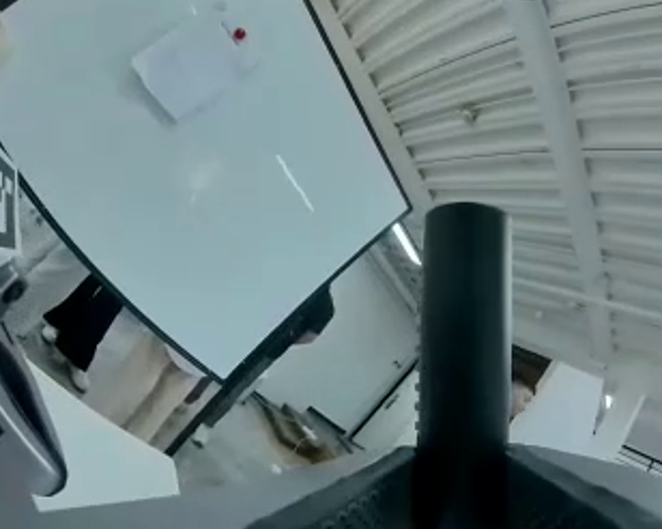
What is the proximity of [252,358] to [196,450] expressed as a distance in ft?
5.613

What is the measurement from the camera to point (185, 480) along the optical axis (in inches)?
72.25

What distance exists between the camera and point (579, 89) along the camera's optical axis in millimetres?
1285

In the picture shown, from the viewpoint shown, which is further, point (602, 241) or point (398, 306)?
point (398, 306)

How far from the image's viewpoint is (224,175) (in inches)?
37.43

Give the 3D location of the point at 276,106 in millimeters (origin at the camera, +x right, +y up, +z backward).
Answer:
(-179, 455, -958)

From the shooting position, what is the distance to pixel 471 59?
1.779m

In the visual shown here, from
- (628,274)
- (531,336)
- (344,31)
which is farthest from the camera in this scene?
(531,336)

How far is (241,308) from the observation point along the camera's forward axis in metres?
1.055

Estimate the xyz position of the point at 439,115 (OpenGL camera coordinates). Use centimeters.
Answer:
(78.2, 120.5, -236.7)

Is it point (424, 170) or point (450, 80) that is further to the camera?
point (424, 170)

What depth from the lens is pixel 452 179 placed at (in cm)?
275.8

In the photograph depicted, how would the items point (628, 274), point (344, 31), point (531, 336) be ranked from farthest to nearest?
point (531, 336) → point (344, 31) → point (628, 274)

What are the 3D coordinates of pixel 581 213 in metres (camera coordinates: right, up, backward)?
(1.529, 0.357, -1.609)

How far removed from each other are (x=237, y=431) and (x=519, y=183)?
338.9 cm

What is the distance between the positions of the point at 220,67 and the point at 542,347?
3.491 meters

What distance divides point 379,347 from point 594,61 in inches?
182.65

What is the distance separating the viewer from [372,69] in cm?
266.1

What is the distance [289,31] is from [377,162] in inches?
19.93

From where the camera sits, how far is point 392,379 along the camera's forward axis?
5167 millimetres

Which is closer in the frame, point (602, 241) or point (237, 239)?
point (237, 239)

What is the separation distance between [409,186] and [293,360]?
294.9 cm

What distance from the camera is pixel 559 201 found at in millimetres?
1872
